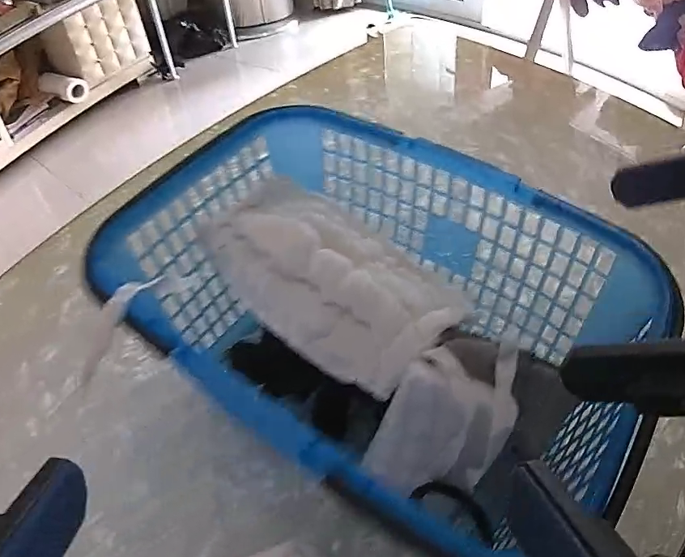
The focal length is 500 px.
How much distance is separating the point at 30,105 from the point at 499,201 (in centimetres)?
163.3

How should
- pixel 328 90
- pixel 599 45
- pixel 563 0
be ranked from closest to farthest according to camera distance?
pixel 328 90
pixel 563 0
pixel 599 45

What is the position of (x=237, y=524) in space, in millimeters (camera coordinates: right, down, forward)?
(-58, 140, 254)

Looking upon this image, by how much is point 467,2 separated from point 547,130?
5.252 feet

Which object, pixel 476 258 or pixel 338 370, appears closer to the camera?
pixel 338 370

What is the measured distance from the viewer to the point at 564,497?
85mm

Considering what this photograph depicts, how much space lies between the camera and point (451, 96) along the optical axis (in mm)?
553

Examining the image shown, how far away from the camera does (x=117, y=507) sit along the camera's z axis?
25.9 centimetres

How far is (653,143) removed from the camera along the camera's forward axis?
0.496 meters

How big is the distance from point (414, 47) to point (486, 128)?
23.1 centimetres

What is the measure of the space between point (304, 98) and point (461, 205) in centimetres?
35.5

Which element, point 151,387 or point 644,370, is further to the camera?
point 151,387

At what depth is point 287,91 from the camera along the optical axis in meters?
0.573

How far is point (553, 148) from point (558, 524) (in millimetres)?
475

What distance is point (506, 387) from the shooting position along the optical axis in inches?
8.34

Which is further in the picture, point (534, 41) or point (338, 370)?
point (534, 41)

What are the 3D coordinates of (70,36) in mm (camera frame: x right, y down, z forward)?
(-825, -784, 1254)

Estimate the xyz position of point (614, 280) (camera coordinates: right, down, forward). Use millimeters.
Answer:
(136, -1, 220)

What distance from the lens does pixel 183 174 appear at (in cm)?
25.9

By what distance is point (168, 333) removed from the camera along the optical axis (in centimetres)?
19.1

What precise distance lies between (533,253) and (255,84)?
1455 mm

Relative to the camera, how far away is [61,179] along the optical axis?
4.030ft

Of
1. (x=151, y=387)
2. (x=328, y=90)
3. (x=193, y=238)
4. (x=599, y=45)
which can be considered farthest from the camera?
(x=599, y=45)
